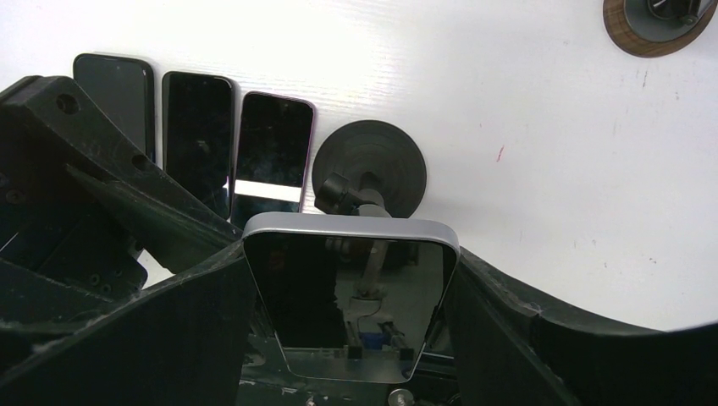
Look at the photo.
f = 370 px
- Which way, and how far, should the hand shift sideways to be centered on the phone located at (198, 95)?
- left by 150 mm
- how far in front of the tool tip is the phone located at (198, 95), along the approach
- approximately 222 mm
